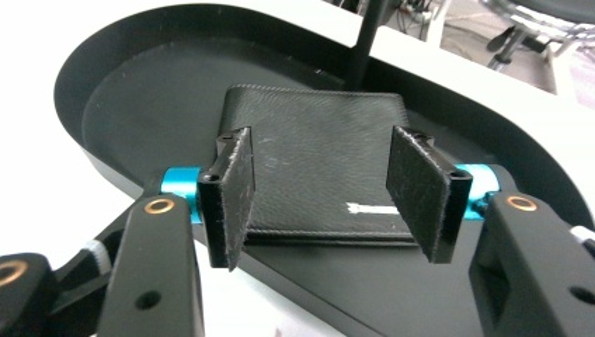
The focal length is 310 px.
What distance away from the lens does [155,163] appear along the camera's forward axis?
172 millimetres

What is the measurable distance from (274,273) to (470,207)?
0.073m

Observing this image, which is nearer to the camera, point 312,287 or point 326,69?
point 312,287

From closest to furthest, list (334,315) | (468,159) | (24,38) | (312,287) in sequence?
(334,315)
(312,287)
(468,159)
(24,38)

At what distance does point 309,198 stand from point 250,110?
65 mm

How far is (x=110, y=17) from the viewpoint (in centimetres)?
25.1

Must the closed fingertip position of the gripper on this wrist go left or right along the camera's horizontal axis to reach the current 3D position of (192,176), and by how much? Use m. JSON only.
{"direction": "left", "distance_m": 0.038}

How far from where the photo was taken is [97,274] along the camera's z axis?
68mm

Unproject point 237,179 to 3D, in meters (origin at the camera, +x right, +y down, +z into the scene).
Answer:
(-0.018, 0.003, 0.093)

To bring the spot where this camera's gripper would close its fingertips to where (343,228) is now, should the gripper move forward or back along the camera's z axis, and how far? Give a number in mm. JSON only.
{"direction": "forward", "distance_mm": 35}

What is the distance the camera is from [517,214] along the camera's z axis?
0.068 metres

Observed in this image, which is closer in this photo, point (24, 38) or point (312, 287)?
point (312, 287)

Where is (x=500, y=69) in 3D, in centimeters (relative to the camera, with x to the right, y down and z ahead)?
(59.1, -28.7, 88.1)

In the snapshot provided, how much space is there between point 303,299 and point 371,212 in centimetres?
5.5

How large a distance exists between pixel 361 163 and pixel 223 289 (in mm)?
94

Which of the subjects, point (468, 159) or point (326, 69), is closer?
point (468, 159)

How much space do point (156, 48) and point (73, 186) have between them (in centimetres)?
12.0

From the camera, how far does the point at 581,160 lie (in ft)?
0.701

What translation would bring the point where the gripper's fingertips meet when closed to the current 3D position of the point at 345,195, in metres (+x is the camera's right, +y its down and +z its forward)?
(0.016, 0.008, 0.044)

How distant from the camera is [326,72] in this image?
0.226 metres

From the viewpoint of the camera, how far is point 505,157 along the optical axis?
0.190m

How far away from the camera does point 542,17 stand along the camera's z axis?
67.1 cm

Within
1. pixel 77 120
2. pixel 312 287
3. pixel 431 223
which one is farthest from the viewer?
pixel 77 120

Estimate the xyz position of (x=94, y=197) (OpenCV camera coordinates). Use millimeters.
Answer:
(-104, 15, 156)

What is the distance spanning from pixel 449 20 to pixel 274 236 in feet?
6.305

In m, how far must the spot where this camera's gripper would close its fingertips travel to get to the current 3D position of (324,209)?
0.041

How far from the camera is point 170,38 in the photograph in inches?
8.99
